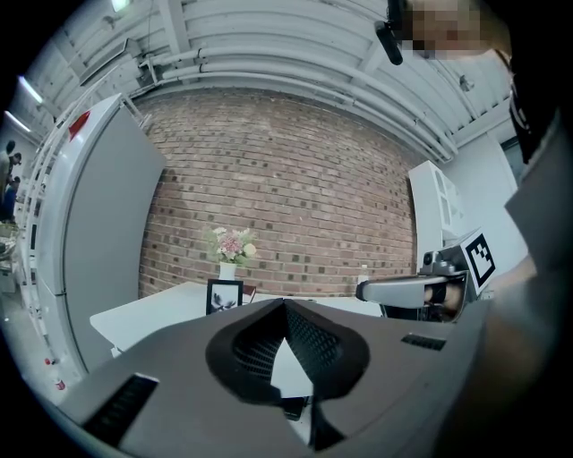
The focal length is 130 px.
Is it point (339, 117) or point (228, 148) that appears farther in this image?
point (339, 117)

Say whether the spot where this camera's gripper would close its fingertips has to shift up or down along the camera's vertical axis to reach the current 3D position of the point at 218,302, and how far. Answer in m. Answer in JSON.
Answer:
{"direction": "down", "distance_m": 0.181}

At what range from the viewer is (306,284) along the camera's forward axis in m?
0.80

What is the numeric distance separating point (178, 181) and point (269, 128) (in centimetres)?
79.9

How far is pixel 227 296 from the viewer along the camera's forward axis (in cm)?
38.2

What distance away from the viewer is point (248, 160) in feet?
2.85

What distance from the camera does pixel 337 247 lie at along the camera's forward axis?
0.88 m

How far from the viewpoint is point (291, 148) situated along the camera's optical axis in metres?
0.94

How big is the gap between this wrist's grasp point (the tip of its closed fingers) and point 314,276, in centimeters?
77.5

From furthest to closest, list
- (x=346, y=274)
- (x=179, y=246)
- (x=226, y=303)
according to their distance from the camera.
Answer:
(x=346, y=274), (x=179, y=246), (x=226, y=303)

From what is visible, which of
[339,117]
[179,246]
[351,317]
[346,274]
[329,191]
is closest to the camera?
[351,317]

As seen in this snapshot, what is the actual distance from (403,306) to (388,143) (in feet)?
6.01

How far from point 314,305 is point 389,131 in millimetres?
2160

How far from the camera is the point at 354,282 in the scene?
2.811 ft

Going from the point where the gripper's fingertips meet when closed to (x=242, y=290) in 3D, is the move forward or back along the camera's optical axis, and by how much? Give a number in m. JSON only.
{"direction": "forward", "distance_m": 0.299}

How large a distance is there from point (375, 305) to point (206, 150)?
4.946 feet

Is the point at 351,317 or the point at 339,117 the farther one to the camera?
the point at 339,117

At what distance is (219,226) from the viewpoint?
2.532ft

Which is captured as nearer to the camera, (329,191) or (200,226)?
(200,226)

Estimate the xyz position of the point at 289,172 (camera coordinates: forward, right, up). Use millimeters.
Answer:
(904, 22, 385)

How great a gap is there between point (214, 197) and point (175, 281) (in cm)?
58.9

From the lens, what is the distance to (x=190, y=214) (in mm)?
751

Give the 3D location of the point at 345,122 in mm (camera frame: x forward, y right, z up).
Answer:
(1114, 599, 1078)

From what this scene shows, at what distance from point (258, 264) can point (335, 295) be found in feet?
1.80

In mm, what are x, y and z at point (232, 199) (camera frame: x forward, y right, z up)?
(810, -341, 172)

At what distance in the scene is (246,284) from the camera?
2.445 feet

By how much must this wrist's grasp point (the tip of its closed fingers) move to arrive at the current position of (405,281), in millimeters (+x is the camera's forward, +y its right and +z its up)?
(5, 123, -7)
